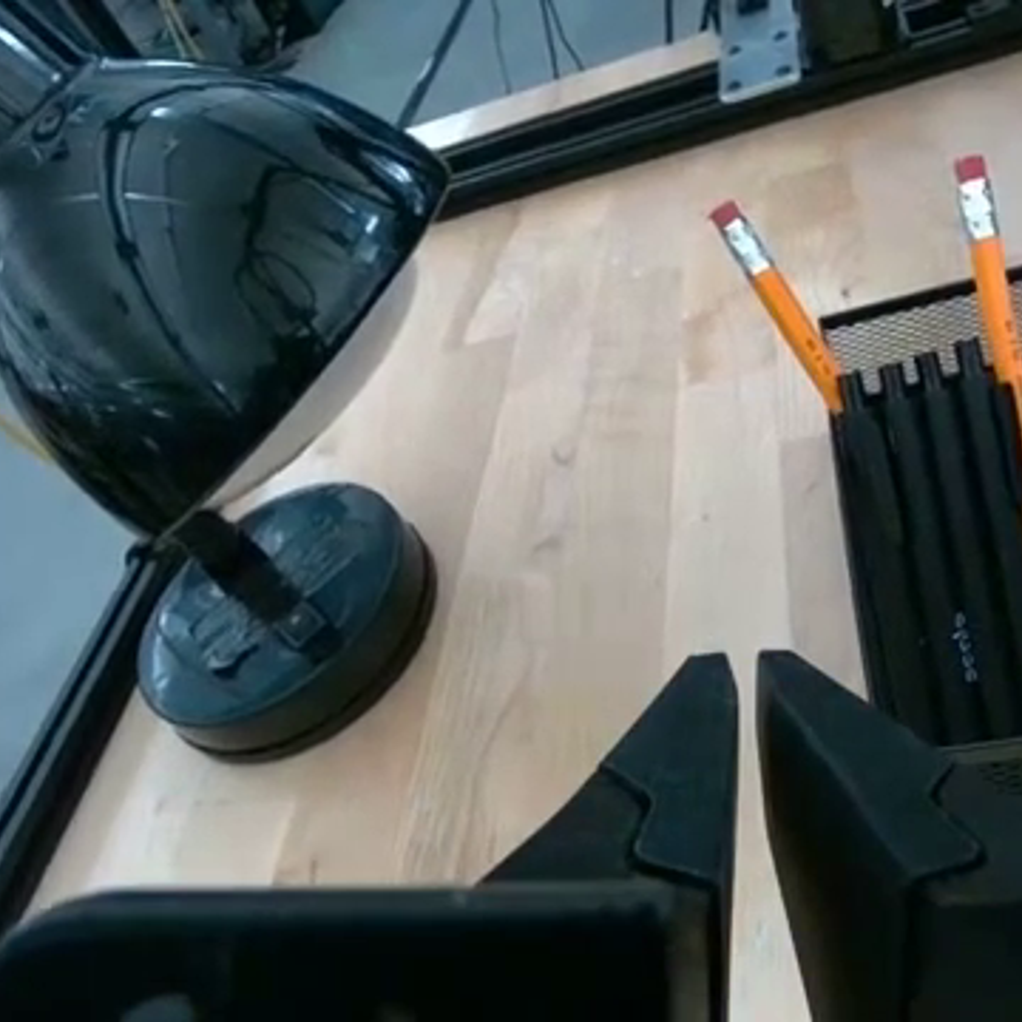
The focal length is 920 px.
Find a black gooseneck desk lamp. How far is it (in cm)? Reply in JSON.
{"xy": [183, 208], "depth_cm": 20.9}
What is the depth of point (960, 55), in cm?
53.2
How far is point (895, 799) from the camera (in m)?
0.07
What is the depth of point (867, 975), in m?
0.07
